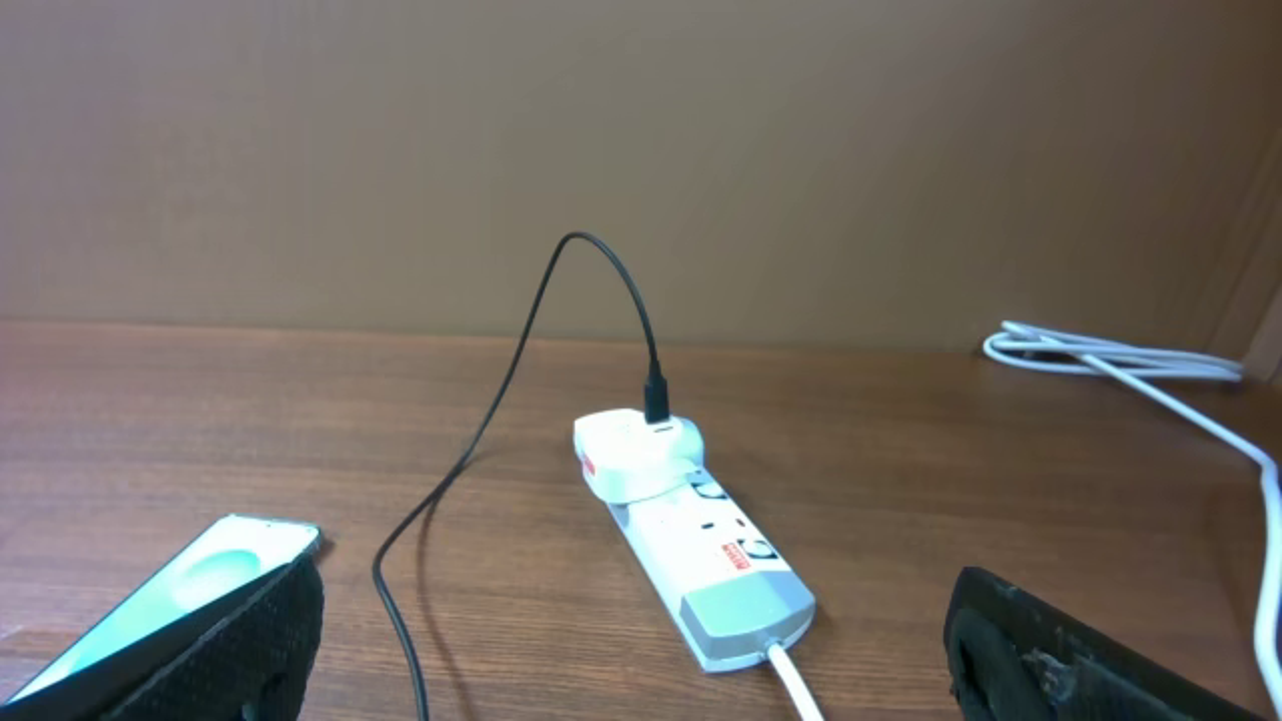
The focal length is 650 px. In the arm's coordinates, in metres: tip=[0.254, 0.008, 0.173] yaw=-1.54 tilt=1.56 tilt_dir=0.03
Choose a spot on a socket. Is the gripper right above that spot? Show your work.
Socket: at (692, 531)
Where the gripper would land: below the image
Offset right in the image ~ 0.033 m
Offset up in the image ~ 0.209 m
Image right, in the arm's axes = (cos(yaw), sin(yaw)) = (cos(-1.54), sin(-1.54)) = (0.031, -1.000)
Image up, in the arm's axes = (-sin(yaw), cos(yaw)) = (1.000, 0.031)
Move = offset right * image right + offset up * image up = 0.033 * (0.031, -1.000) + 0.209 * (1.000, 0.031) = (0.210, -0.027) m
Goal = tip + move = (0.254, 0.008) + (0.210, -0.027) = (0.464, -0.019) m
Distance to move = sqrt(0.210**2 + (-0.027)**2) = 0.212 m
Lined up (within 0.02 m)? 0.212 >= 0.02, so no
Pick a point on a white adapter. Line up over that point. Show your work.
White adapter: at (642, 451)
Where the gripper would land: below the image
Offset right in the image ~ 0.005 m
Offset up in the image ~ 0.239 m
Image right, in the arm's axes = (cos(yaw), sin(yaw)) = (cos(-1.54), sin(-1.54)) = (0.031, -1.000)
Image up, in the arm's axes = (-sin(yaw), cos(yaw)) = (1.000, 0.031)
Move = offset right * image right + offset up * image up = 0.005 * (0.031, -1.000) + 0.239 * (1.000, 0.031) = (0.239, 0.002) m
Goal = tip + move = (0.254, 0.008) + (0.239, 0.002) = (0.493, 0.010) m
Distance to move = sqrt(0.239**2 + 0.002**2) = 0.239 m
Lined up before moving (within 0.02 m)? 0.239 >= 0.02, so no
